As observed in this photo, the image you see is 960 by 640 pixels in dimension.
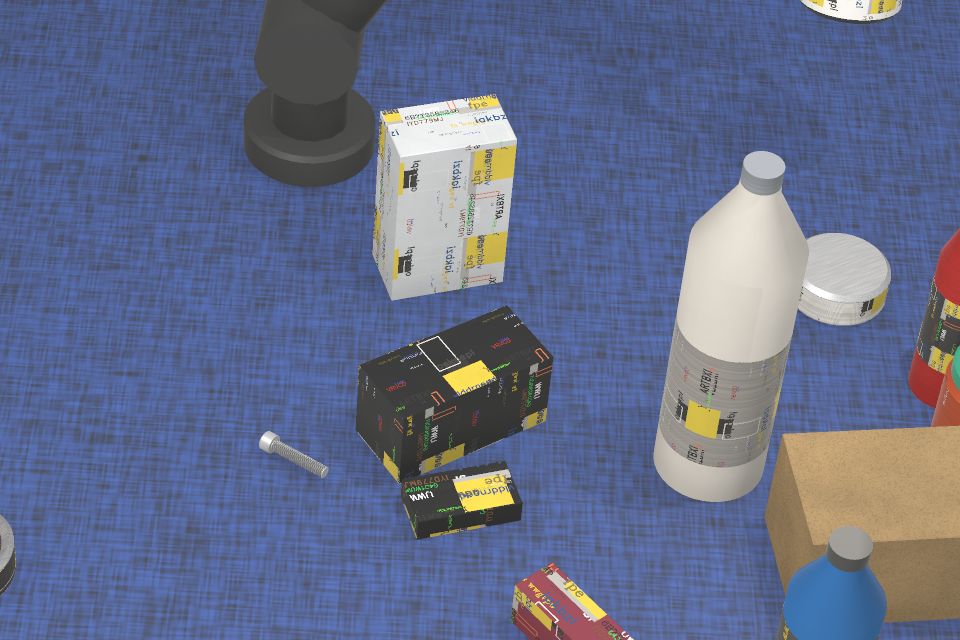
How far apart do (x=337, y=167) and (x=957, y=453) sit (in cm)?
61.1

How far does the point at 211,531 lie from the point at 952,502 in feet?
1.825

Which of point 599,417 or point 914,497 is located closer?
point 914,497

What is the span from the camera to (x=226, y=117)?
2.370 m

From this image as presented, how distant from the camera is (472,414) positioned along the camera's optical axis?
206.7cm

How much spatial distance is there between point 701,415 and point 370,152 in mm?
462

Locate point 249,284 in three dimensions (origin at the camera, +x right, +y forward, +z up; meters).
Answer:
(-0.192, 2.220, 0.030)

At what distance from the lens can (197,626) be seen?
77.11 inches

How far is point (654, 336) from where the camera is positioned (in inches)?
86.94

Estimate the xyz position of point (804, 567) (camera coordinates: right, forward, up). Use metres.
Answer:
(0.225, 1.848, -0.172)

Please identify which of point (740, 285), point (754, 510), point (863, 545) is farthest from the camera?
point (754, 510)

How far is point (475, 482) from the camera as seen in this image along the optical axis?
205.0 cm

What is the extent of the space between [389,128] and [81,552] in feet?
1.373

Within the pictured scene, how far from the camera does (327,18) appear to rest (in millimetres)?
2204

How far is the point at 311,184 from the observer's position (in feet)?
7.559

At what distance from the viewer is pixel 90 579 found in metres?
1.983

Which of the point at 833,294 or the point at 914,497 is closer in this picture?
the point at 914,497
